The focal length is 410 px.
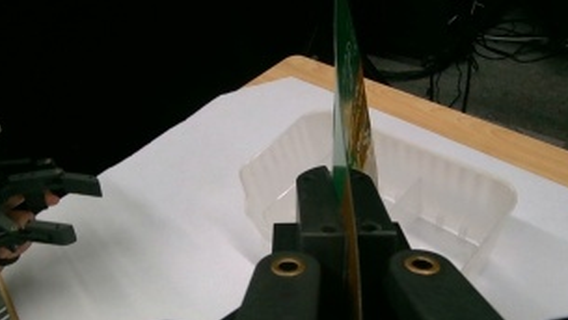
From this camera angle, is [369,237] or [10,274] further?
[10,274]

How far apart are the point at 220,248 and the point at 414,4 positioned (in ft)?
5.156

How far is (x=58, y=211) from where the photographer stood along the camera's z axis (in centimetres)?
56.1

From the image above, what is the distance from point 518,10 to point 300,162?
2.028 metres

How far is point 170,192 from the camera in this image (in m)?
0.543

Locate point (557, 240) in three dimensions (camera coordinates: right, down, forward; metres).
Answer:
(0.263, 0.078, 0.376)

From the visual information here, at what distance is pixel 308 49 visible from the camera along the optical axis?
1701 millimetres

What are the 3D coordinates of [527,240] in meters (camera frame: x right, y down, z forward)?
(0.238, 0.079, 0.383)

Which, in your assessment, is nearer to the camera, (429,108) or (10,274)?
(10,274)

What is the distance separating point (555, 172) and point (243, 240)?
0.371m

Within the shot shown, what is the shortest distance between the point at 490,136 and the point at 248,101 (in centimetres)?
36.4

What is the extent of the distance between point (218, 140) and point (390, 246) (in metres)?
0.544

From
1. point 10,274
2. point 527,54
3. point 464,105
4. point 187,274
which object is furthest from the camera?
point 527,54

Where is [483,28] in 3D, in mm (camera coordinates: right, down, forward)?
(927, -610, 1860)

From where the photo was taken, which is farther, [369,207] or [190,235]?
[190,235]

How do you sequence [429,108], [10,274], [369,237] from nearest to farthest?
[369,237]
[10,274]
[429,108]

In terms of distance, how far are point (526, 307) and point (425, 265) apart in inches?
13.58

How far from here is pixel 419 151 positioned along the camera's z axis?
1.241 ft

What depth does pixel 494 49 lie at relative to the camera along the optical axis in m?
1.787

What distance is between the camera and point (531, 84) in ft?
5.134

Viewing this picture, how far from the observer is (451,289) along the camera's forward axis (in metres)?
0.061

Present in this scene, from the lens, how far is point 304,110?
2.030 ft

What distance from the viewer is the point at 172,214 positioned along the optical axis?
513 mm
